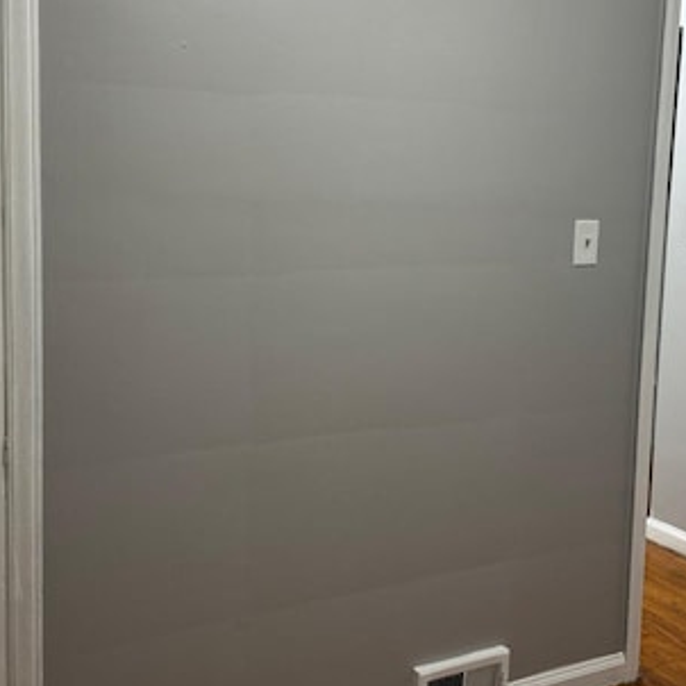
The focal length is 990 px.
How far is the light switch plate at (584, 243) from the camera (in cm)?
259.2
